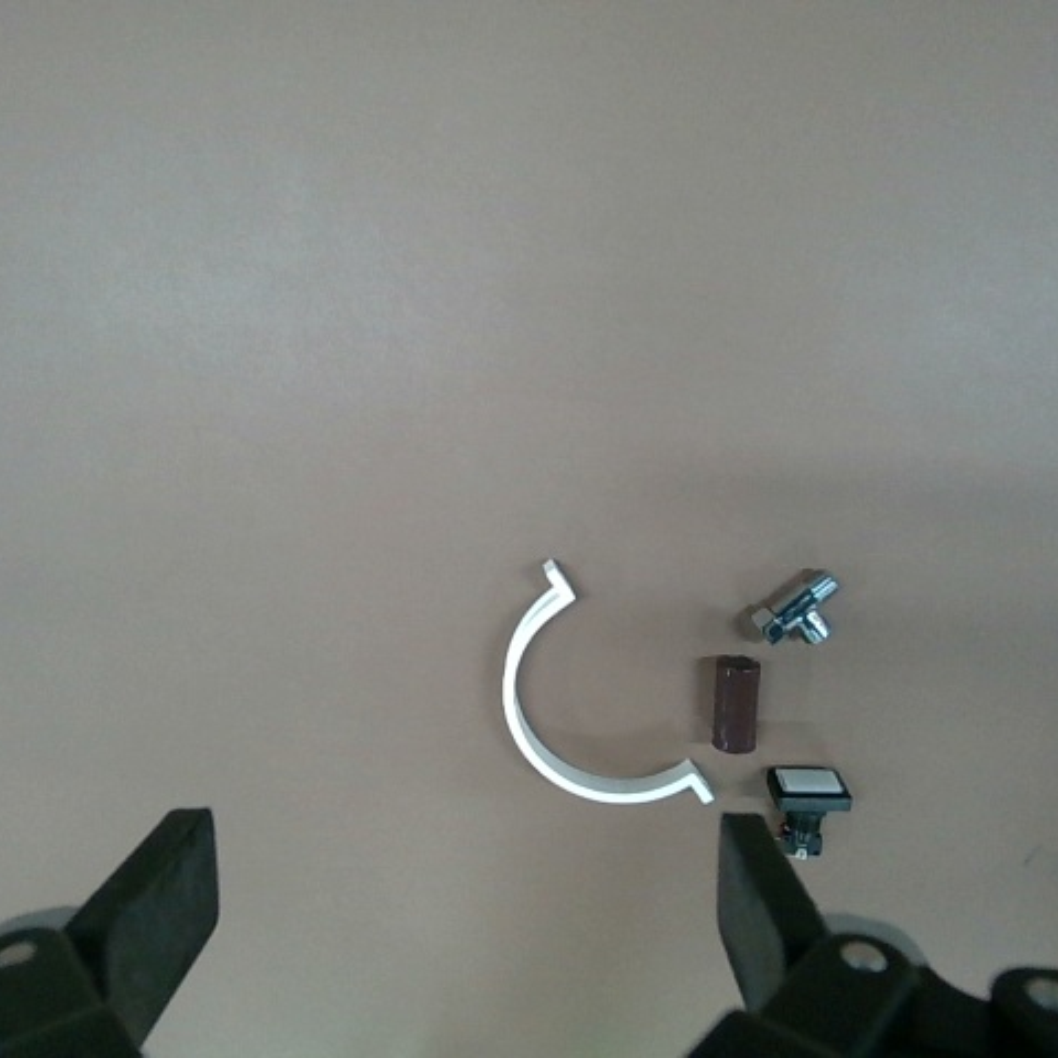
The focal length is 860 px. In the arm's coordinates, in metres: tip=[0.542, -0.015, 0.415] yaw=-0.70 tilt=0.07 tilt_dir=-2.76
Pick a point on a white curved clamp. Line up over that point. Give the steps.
White curved clamp: pixel (598, 787)
Where the gripper would land: (525, 538)
Error right in the image: about 0.047 m
Error up in the image: about -0.175 m
Image right, in the arm's axes = (cos(yaw), sin(yaw)) = (cos(-0.70), sin(-0.70)) = (0.765, -0.644)
Image up, in the arm's axes = (-sin(yaw), cos(yaw)) = (0.644, 0.765)
Move = error right * image right + error up * image up = 0.047 * (0.765, -0.644) + (-0.175) * (0.644, 0.765) = (-0.077, -0.164) m
New position = tip + move = (0.542, -0.015) + (-0.077, -0.164) = (0.465, -0.179) m
Length of the move = sqrt((-0.077)^2 + (-0.164)^2) = 0.181 m
Lined up before moving (within 0.02 m)? 0.181 >= 0.02, so no
